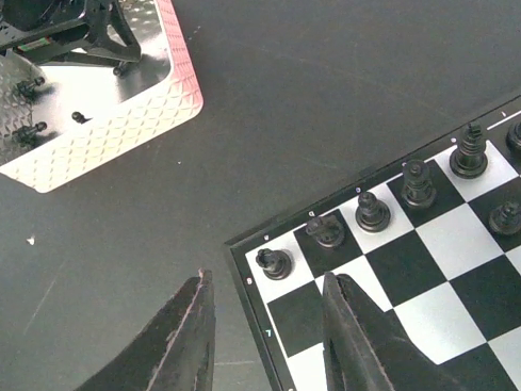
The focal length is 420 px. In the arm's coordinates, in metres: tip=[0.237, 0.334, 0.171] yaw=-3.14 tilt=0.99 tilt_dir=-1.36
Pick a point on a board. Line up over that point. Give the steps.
Board: at (457, 241)
Spot straight below the gripper: (356, 346)
Gap right in the image ≈ 0.060 m
Gap up in the image ≈ 0.049 m
Image right, in the arm's axes = (cos(yaw), sin(yaw)) = (cos(-3.14), sin(-3.14)) = (-1.000, -0.002)
Image up, in the arm's axes = (-sin(yaw), cos(yaw)) = (0.002, -1.000)
Move = gap right × image right + gap up × image up = 0.060 × (-1.000, -0.002) + 0.049 × (0.002, -1.000) = (-0.060, -0.049) m
New position = tip + move = (0.237, 0.334) + (-0.060, -0.049) = (0.177, 0.285) m
Length of the move = √((-0.060)² + (-0.049)²) = 0.077 m
Lined up before moving (within 0.02 m)? 0.077 ≥ 0.02, so no
